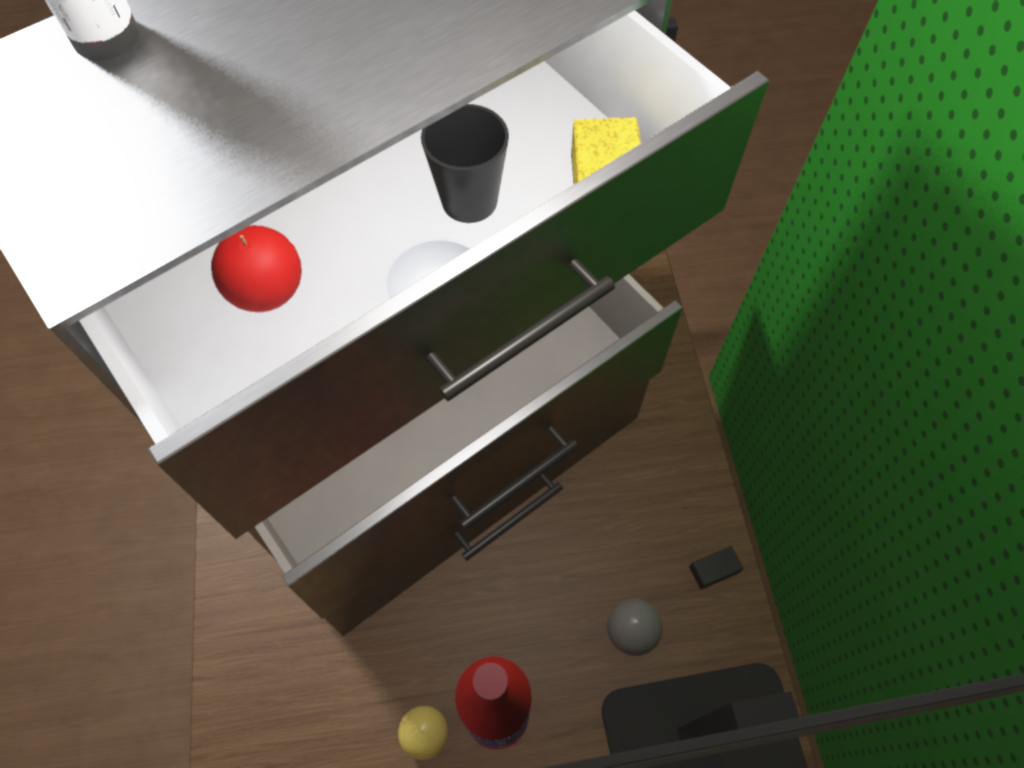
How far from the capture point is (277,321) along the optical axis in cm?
66.5

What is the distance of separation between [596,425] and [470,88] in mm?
549

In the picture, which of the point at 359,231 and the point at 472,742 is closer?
the point at 359,231

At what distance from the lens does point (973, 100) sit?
2.782ft

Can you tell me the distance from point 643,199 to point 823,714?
38.6 cm

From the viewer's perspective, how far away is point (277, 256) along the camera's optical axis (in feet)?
2.054

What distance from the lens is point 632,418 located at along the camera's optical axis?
3.694ft

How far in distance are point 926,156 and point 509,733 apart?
0.782 m

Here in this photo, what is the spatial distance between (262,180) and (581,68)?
0.354 metres

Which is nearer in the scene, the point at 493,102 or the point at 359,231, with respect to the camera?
the point at 359,231

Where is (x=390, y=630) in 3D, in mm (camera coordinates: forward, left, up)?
(1018, 151, -307)

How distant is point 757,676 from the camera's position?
3.225 feet

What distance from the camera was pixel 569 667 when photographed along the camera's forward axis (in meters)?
0.998

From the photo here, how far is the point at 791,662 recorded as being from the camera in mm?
1580

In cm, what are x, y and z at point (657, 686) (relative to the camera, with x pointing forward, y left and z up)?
(97.8, -17.4, -36.2)

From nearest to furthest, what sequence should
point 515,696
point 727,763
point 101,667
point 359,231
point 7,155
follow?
1. point 7,155
2. point 359,231
3. point 515,696
4. point 727,763
5. point 101,667

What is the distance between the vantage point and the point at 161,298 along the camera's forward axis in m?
0.676
